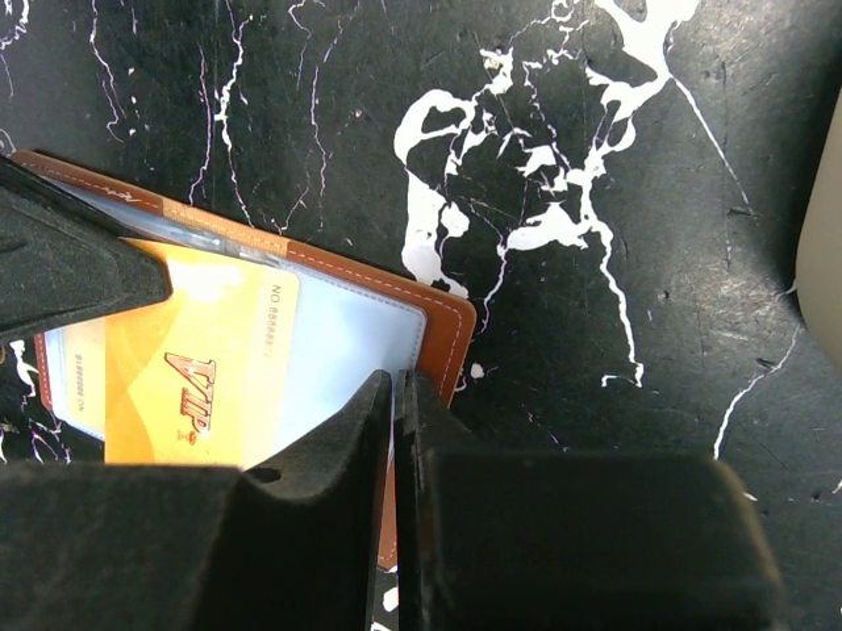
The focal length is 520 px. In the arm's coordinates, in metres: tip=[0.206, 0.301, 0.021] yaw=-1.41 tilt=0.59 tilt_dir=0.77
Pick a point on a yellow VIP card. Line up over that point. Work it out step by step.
Yellow VIP card: pixel (191, 364)
Going straight down, the gripper lands at: (394, 377)
Gap right in the image ≈ -0.067 m
Gap up in the image ≈ -0.004 m
Image right, in the arm's axes = (cos(yaw), sin(yaw)) = (cos(-1.41), sin(-1.41)) = (0.160, -0.987)
Image up, in the arm's axes = (-sin(yaw), cos(yaw)) = (0.987, 0.160)
Move = gap right × image right + gap up × image up = -0.067 × (0.160, -0.987) + (-0.004) × (0.987, 0.160) = (-0.015, 0.065) m
Goal = tip + move = (0.206, 0.301) + (-0.015, 0.065) = (0.191, 0.366) m
Length of the move = √((-0.015)² + 0.065²) = 0.067 m
Lined up to begin with (within 0.02 m)? 0.067 ≥ 0.02, so no
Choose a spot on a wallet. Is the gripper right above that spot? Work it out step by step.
Wallet: pixel (430, 321)
Going straight down, the gripper lands at: (394, 377)
Gap right in the image ≈ 0.010 m
Gap up in the image ≈ 0.018 m
Image right, in the arm's axes = (cos(yaw), sin(yaw)) = (cos(-1.41), sin(-1.41)) = (0.160, -0.987)
Image up, in the arm's axes = (-sin(yaw), cos(yaw)) = (0.987, 0.160)
Move = gap right × image right + gap up × image up = 0.010 × (0.160, -0.987) + 0.018 × (0.987, 0.160) = (0.019, -0.007) m
Goal = tip + move = (0.206, 0.301) + (0.019, -0.007) = (0.225, 0.294) m
Length of the move = √(0.019² + (-0.007)²) = 0.02025 m
Lined up (within 0.02 m)? 0.02025 ≥ 0.02, so no
